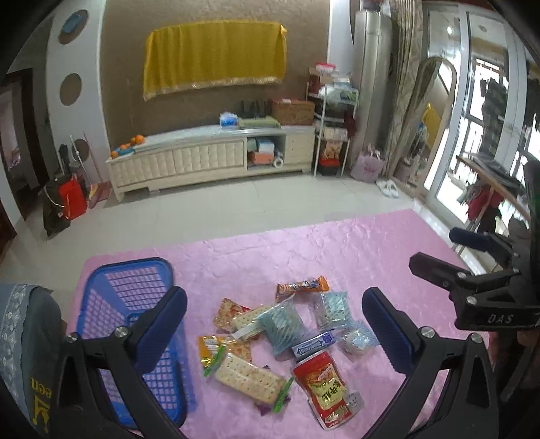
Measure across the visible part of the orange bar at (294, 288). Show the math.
Real size ≈ 10.4 cm
Endpoints: (275, 293), (327, 282)
Size in the image = √((327 - 275)² + (293 - 282)²) = 53 px
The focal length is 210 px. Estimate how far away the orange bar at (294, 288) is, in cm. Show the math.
Depth = focal length × real size / size in the image = 210 × 10.4 / 53 = 41.2 cm
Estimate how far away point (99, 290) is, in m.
0.253
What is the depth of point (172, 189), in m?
1.464
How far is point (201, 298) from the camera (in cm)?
36.4
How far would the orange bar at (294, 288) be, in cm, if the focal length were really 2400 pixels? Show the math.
Depth = focal length × real size / size in the image = 2400 × 10.4 / 53 = 470.9 cm
